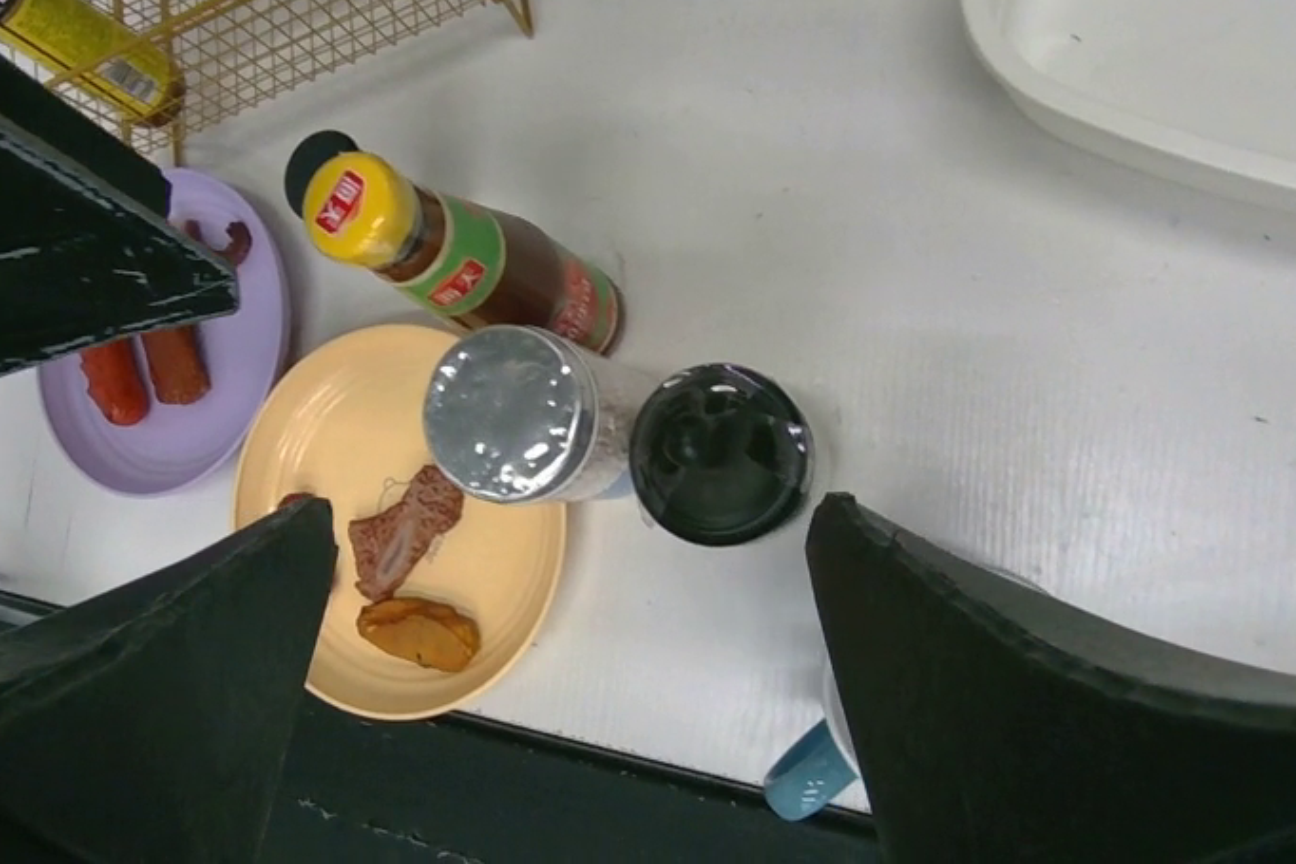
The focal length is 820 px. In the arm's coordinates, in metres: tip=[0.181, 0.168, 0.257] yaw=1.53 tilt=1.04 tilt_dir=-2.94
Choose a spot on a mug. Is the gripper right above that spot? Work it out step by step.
Mug: at (814, 770)
Spot straight below the gripper: (721, 510)
Offset right in the picture ≈ 0.024 m
Offset up in the picture ≈ -0.088 m
Picture right, in the arm's axes = (cos(yaw), sin(yaw)) = (cos(1.53), sin(1.53)) = (0.041, 0.999)
Picture up, in the arm's axes = (-sin(yaw), cos(yaw)) = (-0.999, 0.041)
Move = offset right × picture right + offset up × picture up = 0.024 × (0.041, 0.999) + (-0.088) × (-0.999, 0.041) = (0.089, 0.020) m
Target = tip + move = (0.181, 0.168) + (0.089, 0.020) = (0.270, 0.188) m
Distance to move = √(0.089² + 0.020²) = 0.091 m
Lined up (within 0.02 m)? 0.091 ≥ 0.02, so no
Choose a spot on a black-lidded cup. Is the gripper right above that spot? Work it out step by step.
Black-lidded cup: at (724, 445)
Spot straight below the gripper: (721, 510)
Offset right in the picture ≈ 0.002 m
Offset up in the picture ≈ 0.021 m
Picture right, in the arm's axes = (cos(yaw), sin(yaw)) = (cos(1.53), sin(1.53)) = (0.041, 0.999)
Picture up, in the arm's axes = (-sin(yaw), cos(yaw)) = (-0.999, 0.041)
Move = offset right × picture right + offset up × picture up = 0.002 × (0.041, 0.999) + 0.021 × (-0.999, 0.041) = (-0.021, 0.003) m
Target = tip + move = (0.181, 0.168) + (-0.021, 0.003) = (0.160, 0.171) m
Distance to move = √((-0.021)² + 0.003²) = 0.021 m
Lined up (within 0.02 m)? 0.021 ≥ 0.02, so no
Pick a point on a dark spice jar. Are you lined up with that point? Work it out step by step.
Dark spice jar: at (466, 257)
Spot straight below the gripper: (721, 510)
Offset right in the picture ≈ -0.076 m
Offset up in the picture ≈ 0.084 m
Picture right, in the arm's axes = (cos(yaw), sin(yaw)) = (cos(1.53), sin(1.53)) = (0.041, 0.999)
Picture up, in the arm's axes = (-sin(yaw), cos(yaw)) = (-0.999, 0.041)
Move = offset right × picture right + offset up × picture up = -0.076 × (0.041, 0.999) + 0.084 × (-0.999, 0.041) = (-0.087, -0.072) m
Target = tip + move = (0.181, 0.168) + (-0.087, -0.072) = (0.094, 0.096) m
Distance to move = √((-0.087)² + (-0.072)²) = 0.113 m
Lined up (within 0.02 m)? 0.113 ≥ 0.02, so no
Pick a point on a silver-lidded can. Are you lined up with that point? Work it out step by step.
Silver-lidded can: at (533, 403)
Spot straight below the gripper: (721, 510)
Offset right in the picture ≈ -0.051 m
Offset up in the picture ≈ 0.033 m
Picture right, in the arm's axes = (cos(yaw), sin(yaw)) = (cos(1.53), sin(1.53)) = (0.041, 0.999)
Picture up, in the arm's axes = (-sin(yaw), cos(yaw)) = (-0.999, 0.041)
Move = offset right × picture right + offset up × picture up = -0.051 × (0.041, 0.999) + 0.033 × (-0.999, 0.041) = (-0.035, -0.050) m
Target = tip + move = (0.181, 0.168) + (-0.035, -0.050) = (0.146, 0.118) m
Distance to move = √((-0.035)² + (-0.050)²) = 0.061 m
Lined up (within 0.02 m)? 0.061 ≥ 0.02, so no
